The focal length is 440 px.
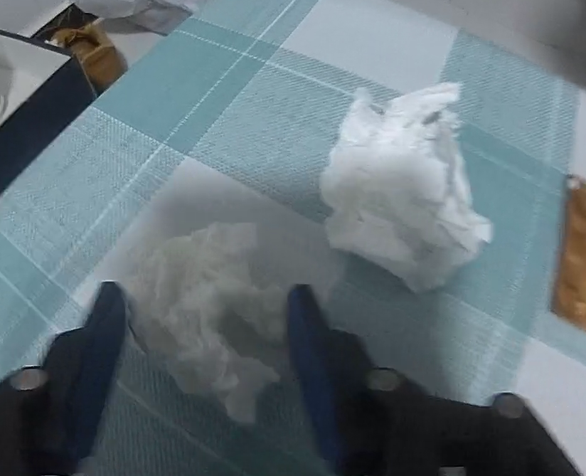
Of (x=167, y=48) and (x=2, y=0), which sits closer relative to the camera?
(x=167, y=48)

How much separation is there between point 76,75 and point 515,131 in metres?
0.552

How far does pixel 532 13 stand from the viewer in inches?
34.17

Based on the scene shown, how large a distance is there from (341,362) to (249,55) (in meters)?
0.149

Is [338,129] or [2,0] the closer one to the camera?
[338,129]

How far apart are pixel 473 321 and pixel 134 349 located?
0.365ft

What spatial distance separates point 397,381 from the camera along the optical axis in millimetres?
86

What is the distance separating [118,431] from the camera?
0.397 feet

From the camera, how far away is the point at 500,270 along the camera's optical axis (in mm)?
145

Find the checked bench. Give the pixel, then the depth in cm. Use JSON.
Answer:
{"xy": [268, 58], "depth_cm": 18.8}

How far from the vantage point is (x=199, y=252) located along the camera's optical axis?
13.7cm

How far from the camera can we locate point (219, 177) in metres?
0.160

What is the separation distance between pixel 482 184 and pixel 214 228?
102mm

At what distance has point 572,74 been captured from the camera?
2.545 ft

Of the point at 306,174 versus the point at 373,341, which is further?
the point at 306,174

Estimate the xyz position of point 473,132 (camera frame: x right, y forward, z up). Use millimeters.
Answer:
(77, 169, 41)

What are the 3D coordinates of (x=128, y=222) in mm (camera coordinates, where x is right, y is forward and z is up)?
(-60, 152, 5)

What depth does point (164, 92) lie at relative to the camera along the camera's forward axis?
0.589 ft
